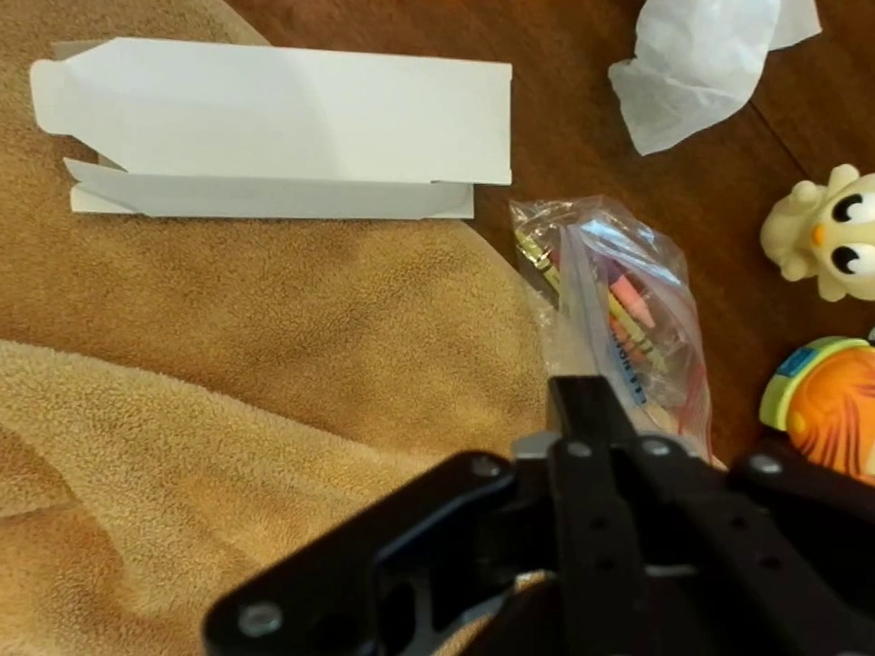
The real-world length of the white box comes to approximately twenty centimetres.
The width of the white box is seven centimetres.
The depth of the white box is twenty-nine centimetres.
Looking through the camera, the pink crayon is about thirty-six centimetres away.
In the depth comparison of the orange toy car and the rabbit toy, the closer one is the rabbit toy.
